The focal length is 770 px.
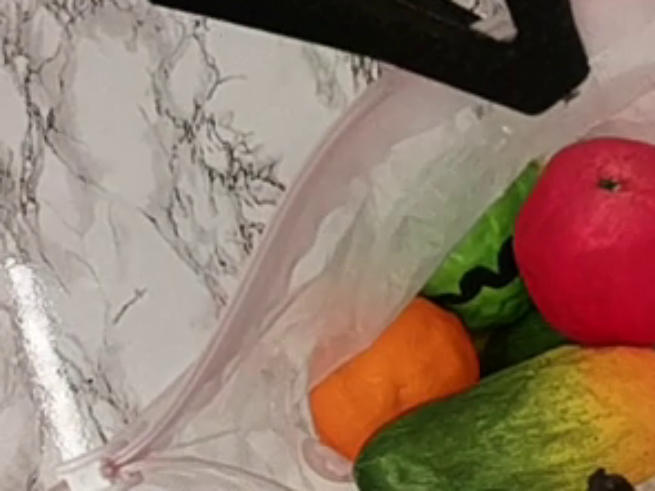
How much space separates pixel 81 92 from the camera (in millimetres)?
465

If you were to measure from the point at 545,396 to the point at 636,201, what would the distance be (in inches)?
2.79

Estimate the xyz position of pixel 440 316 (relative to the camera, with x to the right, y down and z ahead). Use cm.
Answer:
(4.3, 2.7, 29.0)

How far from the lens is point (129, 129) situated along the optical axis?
453 mm

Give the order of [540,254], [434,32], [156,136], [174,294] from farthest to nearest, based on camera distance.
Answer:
[156,136] → [174,294] → [540,254] → [434,32]

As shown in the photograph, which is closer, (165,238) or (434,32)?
(434,32)

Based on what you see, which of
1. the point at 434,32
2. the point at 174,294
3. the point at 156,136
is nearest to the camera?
the point at 434,32

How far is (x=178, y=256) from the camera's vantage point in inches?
16.80

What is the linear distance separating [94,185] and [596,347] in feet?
1.016

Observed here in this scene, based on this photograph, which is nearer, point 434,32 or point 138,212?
point 434,32

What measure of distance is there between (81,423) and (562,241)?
0.281 meters

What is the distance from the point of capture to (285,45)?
465 mm

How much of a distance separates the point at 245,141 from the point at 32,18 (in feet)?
0.605

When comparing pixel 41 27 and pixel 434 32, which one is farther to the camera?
pixel 41 27

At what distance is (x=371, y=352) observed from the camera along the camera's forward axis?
0.277 metres

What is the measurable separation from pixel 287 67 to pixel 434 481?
0.953ft

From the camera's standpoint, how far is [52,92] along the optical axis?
0.466 meters

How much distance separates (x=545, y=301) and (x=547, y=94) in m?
0.140

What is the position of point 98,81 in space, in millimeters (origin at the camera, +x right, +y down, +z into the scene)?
(-147, -101, 466)

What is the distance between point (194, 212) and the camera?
0.434m

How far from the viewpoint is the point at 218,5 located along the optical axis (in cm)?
11.9

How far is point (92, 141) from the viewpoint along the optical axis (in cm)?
45.3

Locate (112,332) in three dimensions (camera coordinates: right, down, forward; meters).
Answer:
(-0.119, 0.050, 0.415)
